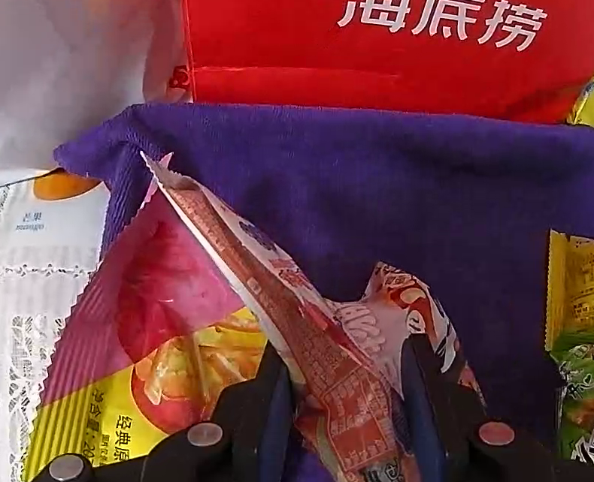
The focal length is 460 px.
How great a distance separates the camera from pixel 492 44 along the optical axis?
0.19 metres

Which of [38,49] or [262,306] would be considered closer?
[262,306]

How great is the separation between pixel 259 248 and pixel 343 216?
10.7 cm

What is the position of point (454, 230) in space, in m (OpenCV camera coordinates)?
(0.080, -0.005, 0.225)

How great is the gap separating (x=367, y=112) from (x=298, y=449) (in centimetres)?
15.4

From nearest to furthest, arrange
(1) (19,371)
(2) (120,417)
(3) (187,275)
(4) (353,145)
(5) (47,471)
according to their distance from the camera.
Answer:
(5) (47,471) → (2) (120,417) → (3) (187,275) → (1) (19,371) → (4) (353,145)

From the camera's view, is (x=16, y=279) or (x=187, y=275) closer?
(x=187, y=275)

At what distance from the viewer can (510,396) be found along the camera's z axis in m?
0.19

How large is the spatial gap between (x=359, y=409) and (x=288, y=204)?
0.13m

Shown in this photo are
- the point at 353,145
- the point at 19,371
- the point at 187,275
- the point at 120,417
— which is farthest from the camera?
the point at 353,145

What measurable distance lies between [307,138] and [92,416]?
0.16 meters

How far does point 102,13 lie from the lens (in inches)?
6.76

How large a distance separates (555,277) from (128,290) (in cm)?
20.1

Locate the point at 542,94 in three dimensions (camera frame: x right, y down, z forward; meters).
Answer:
(0.135, -0.082, 0.222)

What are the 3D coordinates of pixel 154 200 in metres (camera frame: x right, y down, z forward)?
(-0.045, -0.012, 0.141)

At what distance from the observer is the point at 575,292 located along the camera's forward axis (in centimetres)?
19.7

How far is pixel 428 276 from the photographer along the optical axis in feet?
0.70

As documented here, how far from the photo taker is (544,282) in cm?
21.5

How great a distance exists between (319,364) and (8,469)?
0.512 feet

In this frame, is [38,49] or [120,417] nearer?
[120,417]

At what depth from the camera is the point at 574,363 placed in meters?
0.16

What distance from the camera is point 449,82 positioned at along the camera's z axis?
0.702ft

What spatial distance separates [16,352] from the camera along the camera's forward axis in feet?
0.59
